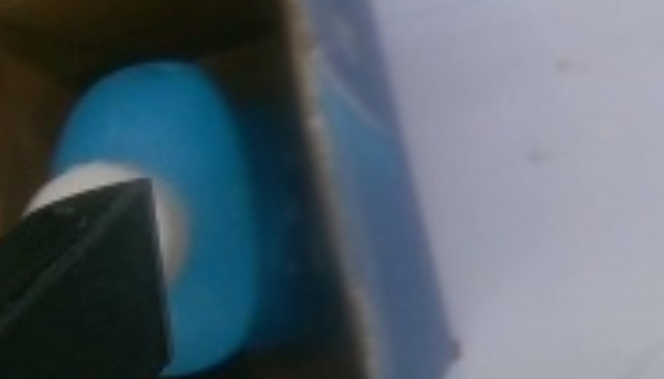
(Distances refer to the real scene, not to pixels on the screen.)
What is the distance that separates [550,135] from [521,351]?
9.5 cm

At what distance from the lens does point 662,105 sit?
0.337 m

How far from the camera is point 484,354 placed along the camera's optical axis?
1.142 feet

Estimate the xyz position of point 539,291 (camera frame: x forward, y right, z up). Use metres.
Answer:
(0.345, 0.091, -0.045)

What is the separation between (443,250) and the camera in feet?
1.167

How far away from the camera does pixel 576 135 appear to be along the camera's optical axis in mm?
345

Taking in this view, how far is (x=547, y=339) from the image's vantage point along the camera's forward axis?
1.125ft

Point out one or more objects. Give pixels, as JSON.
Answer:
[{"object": "box", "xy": [350, 135]}]

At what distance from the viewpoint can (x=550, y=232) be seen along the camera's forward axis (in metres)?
0.346

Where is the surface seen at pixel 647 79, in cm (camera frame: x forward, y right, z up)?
(33.9, 13.9, 4.8)

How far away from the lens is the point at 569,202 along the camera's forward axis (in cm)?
34.5

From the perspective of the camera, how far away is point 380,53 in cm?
35.8
